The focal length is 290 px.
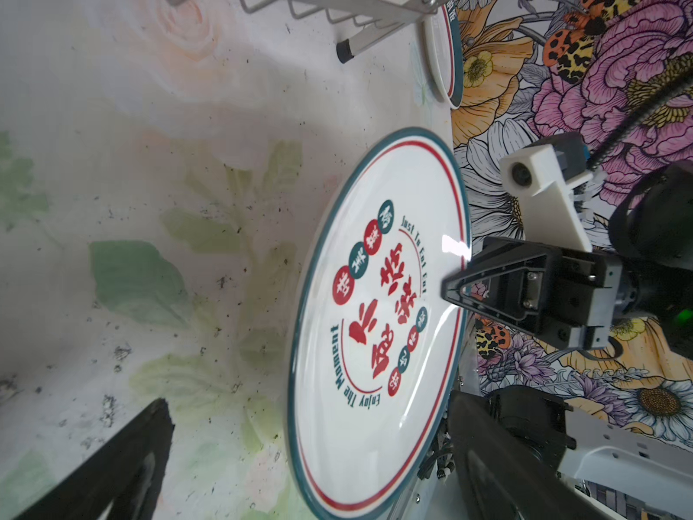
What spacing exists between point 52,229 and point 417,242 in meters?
0.18

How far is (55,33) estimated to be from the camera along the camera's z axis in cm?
9.7

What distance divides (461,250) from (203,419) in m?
0.21

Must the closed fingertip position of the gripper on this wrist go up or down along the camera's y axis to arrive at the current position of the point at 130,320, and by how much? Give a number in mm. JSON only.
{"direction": "up", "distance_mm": 23}

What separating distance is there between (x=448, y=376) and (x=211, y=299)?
0.21 m

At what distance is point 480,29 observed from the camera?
2.057 feet

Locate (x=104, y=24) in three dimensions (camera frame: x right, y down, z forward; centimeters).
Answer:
(-10.3, -9.4, 11.0)

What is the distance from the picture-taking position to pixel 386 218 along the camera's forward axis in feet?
0.53

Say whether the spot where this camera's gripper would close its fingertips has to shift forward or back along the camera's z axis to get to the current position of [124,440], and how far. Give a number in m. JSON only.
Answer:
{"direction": "back", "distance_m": 0.029}

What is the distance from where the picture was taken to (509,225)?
0.68m

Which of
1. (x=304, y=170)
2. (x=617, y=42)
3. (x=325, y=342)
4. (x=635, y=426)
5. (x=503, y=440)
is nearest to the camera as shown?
(x=503, y=440)

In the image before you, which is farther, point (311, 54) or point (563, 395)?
point (563, 395)

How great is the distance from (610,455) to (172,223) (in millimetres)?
499

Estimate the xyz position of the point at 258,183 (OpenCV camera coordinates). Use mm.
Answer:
(-57, -46, 181)

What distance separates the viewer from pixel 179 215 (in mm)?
137

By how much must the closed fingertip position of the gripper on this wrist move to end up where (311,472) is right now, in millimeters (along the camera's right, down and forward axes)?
(-4, 31, 21)

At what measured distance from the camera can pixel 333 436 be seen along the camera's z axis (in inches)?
5.41

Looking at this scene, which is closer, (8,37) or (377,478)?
(8,37)

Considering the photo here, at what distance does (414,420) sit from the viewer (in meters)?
0.24

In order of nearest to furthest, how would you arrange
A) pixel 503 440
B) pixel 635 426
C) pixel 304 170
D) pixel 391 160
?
pixel 503 440 → pixel 391 160 → pixel 304 170 → pixel 635 426

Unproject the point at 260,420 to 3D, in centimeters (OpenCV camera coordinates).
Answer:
(-5.5, 9.4, 18.0)

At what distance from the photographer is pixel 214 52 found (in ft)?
0.51

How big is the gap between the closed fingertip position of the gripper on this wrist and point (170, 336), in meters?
0.08

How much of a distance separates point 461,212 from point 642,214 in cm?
15.0

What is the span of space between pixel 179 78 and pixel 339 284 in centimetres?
12.7

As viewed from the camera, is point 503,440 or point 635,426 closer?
point 503,440

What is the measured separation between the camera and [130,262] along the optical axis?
0.390 feet
